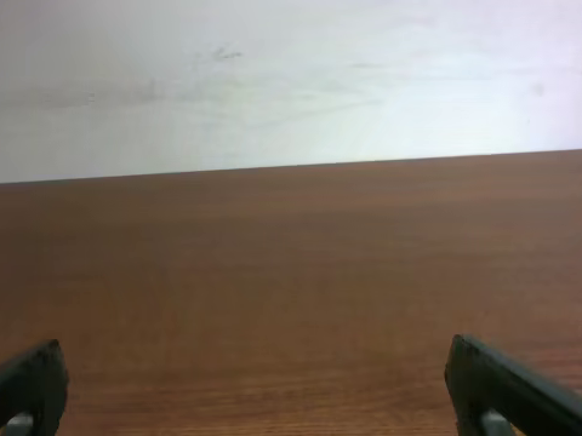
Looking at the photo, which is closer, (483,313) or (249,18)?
(483,313)

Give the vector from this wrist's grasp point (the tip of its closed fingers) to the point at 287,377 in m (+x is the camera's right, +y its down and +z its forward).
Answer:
(0.006, 0.083, 0.194)

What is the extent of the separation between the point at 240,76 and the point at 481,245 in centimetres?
37.8

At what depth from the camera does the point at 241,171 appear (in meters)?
0.615

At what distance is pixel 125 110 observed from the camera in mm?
564

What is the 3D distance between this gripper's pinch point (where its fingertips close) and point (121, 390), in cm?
23.4

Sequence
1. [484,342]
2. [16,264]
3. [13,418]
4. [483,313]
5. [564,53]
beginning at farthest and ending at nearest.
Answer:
[564,53] → [16,264] → [483,313] → [484,342] → [13,418]

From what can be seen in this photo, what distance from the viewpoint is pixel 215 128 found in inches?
23.23

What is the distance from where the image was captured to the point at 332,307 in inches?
13.90

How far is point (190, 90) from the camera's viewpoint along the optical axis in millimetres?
559

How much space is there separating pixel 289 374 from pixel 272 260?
14.4 cm

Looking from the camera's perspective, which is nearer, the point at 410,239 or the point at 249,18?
the point at 410,239

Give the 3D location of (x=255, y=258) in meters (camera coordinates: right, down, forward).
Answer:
(-0.039, 0.043, 0.416)

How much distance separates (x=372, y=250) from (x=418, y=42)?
0.317m

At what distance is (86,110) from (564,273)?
62.3 cm

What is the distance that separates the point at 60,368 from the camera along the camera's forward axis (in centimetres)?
8.9

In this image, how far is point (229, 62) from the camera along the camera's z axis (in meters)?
0.546

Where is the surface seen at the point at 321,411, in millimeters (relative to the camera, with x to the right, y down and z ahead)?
(20, 130, 265)

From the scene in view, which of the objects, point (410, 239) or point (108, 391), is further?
point (410, 239)

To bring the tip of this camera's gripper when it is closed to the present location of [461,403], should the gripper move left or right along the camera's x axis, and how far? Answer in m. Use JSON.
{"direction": "right", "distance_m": 0.047}

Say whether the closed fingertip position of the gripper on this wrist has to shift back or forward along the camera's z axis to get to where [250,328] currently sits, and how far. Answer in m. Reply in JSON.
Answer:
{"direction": "forward", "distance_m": 0.235}

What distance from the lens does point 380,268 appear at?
400mm

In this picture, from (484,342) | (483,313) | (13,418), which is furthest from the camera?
(483,313)

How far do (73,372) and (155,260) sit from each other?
14.8cm

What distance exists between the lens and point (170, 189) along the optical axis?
1.866 ft

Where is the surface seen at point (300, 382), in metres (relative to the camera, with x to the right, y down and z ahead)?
(0.006, 0.119, 0.284)

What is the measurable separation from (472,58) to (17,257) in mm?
644
